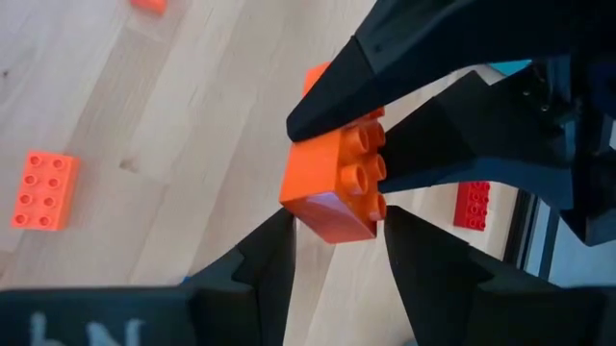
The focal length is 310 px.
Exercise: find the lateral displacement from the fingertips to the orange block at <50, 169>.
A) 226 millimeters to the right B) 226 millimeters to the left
B) 226 millimeters to the left

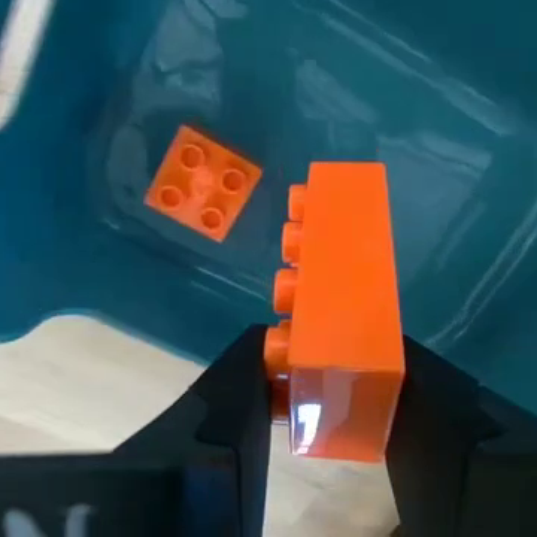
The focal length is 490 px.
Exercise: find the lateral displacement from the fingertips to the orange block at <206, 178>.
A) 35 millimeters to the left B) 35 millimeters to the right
A) 35 millimeters to the left

